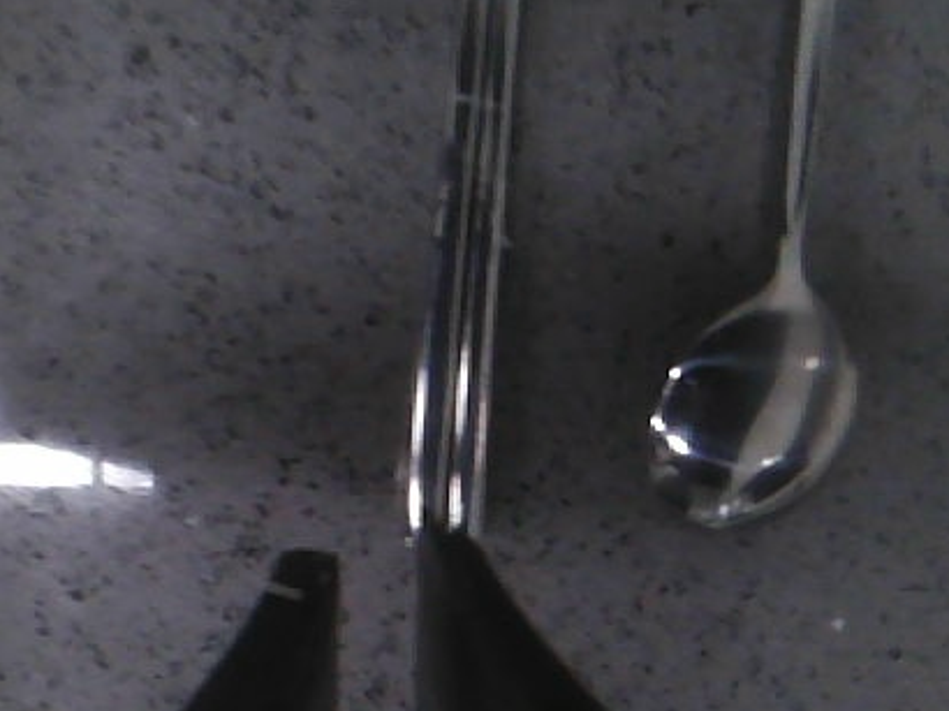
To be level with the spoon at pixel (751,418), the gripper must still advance 3.6 in.
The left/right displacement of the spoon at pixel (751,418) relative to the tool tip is 2.7 in to the right.
